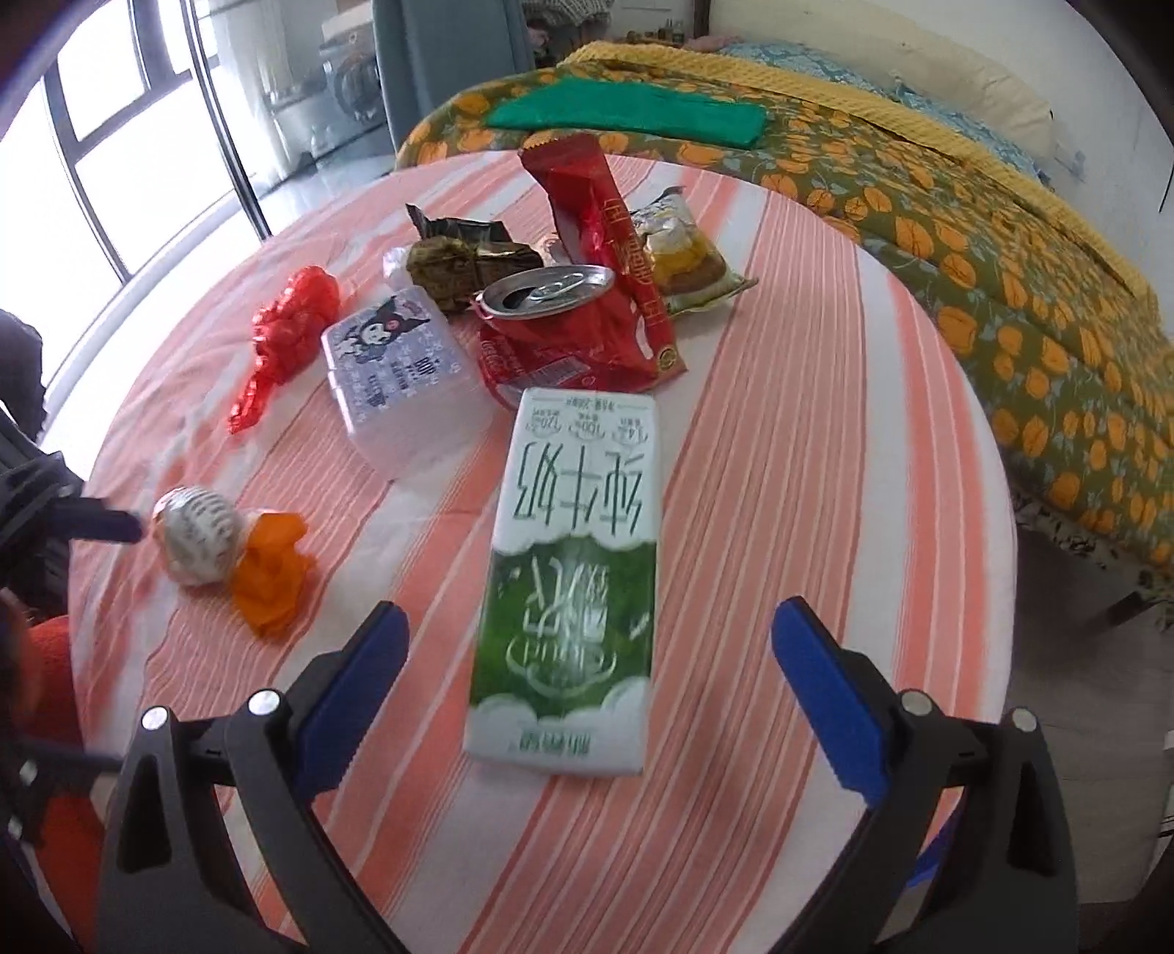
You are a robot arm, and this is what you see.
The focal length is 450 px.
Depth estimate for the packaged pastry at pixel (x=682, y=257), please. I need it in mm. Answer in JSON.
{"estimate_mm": 202}
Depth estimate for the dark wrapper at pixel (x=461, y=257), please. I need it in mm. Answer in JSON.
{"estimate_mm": 203}
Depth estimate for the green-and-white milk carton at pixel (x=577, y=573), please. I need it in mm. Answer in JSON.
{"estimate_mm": 122}
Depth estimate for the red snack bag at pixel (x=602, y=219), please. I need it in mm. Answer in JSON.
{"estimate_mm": 162}
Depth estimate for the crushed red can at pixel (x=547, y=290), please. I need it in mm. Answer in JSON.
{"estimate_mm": 165}
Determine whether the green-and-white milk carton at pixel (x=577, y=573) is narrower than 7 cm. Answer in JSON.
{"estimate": true}
